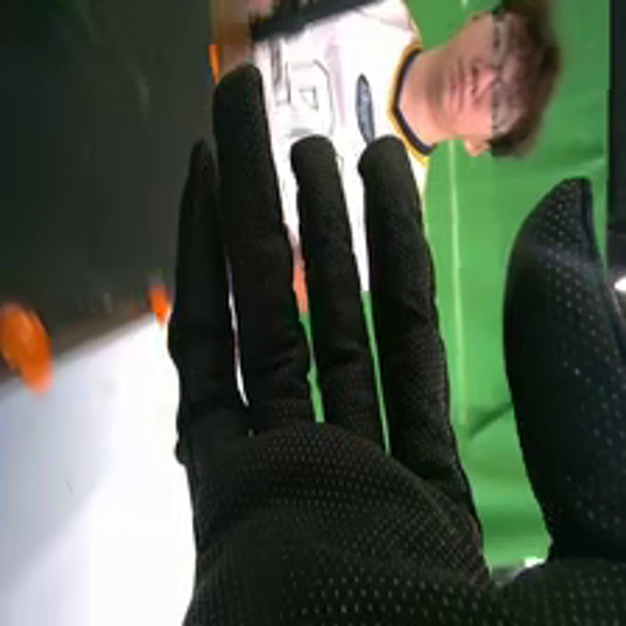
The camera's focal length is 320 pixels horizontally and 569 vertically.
Input: Can you tell how far pixel [146, 283] is from the camera? Give it in centimetres. Leave out the unit.
Output: 19.8
Input: Camera-to-pixel [118, 32] range? Give it in centimetres. Leave out the unit.
Output: 18.7
Input: What's the camera depth reading for pixel [124, 426]? Give it in centimetres. Leave out the unit.
Output: 17.3
Input: Measured from the camera, is pixel [12, 219] farther than pixel [487, 462]? Return a boolean.
Output: False
Input: So how far away from us is pixel [46, 398] in this picture? Give it in centimetres. Leave out the unit.
Output: 13.2
Input: Compute the depth of pixel [498, 468] in camera coordinates. Give it in centimetres. Leave out the unit.
Output: 124.7
